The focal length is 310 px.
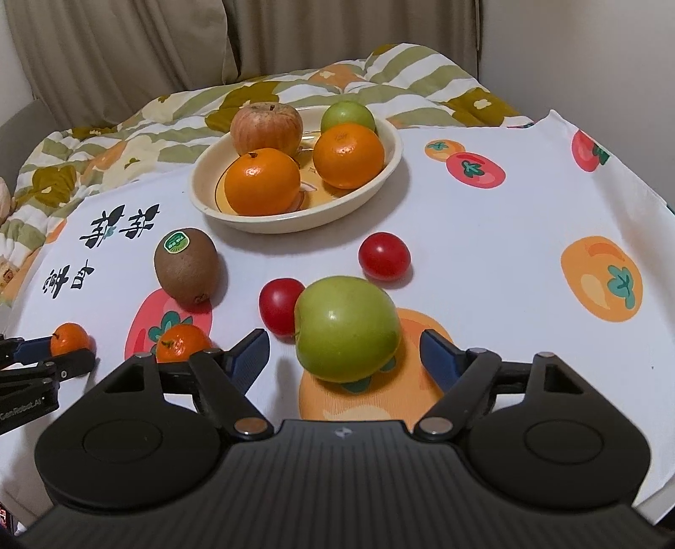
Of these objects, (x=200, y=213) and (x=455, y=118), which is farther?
(x=455, y=118)

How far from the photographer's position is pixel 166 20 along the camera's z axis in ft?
2.708

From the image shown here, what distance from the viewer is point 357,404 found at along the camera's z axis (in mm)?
158

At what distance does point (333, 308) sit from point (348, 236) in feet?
0.403

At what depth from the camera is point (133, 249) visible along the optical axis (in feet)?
0.860

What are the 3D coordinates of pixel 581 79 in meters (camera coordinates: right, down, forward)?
(0.683, -0.517, 0.578)

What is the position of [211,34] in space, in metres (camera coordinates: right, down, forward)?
(-0.481, -0.838, 0.865)

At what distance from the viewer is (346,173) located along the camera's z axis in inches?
9.56

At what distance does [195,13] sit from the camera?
78.8 cm

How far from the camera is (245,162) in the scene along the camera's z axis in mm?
227

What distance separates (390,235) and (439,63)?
37.32 inches

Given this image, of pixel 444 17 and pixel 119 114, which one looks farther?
pixel 119 114

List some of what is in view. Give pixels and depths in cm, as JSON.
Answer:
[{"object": "green apple", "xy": [347, 328], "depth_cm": 11.9}, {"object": "reddish apple", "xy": [267, 128], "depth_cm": 25.7}]

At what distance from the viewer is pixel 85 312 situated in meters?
0.217

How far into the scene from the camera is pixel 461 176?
0.277 meters

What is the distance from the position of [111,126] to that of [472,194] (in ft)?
5.523

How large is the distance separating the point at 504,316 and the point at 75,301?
1.215 ft

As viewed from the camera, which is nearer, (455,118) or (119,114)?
(455,118)
